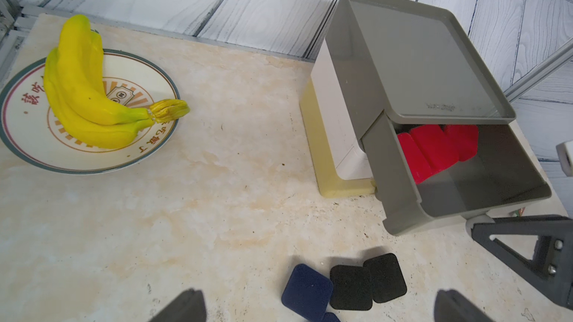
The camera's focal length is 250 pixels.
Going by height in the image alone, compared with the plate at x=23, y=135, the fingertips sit lower.
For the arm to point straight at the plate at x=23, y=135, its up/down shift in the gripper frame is 0.030 m down.
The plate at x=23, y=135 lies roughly 0.417 m from the fingertips.
